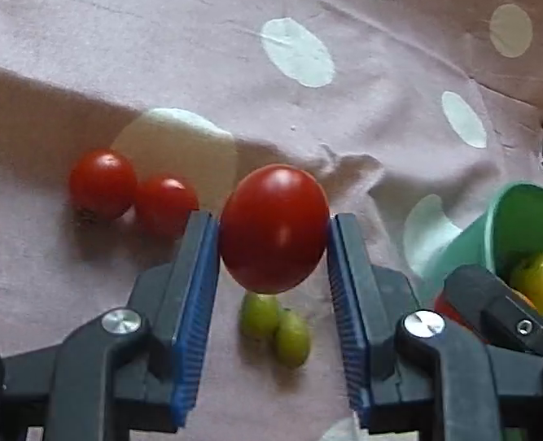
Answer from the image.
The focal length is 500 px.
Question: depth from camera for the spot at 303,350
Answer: Around 0.226 meters.

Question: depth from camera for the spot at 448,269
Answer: Around 0.272 meters.

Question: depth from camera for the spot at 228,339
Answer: Around 0.225 meters.

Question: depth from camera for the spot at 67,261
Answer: Around 0.201 meters.

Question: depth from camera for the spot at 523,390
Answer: Around 0.071 meters.

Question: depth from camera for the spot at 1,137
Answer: Around 0.194 meters.

